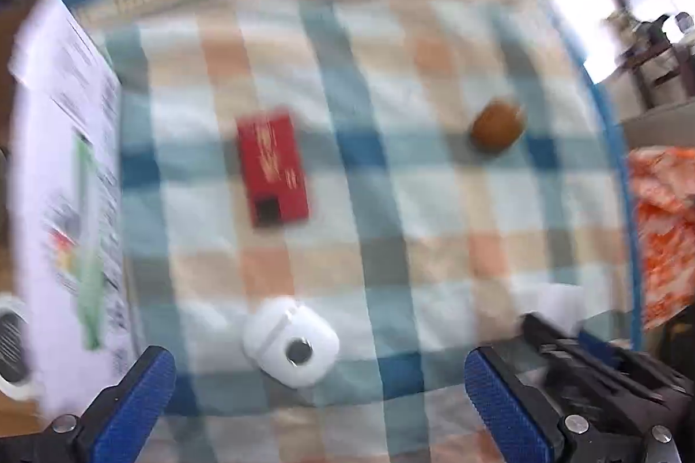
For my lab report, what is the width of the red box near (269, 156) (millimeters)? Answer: roughly 34 mm
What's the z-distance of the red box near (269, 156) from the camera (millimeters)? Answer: I'd estimate 202 mm.
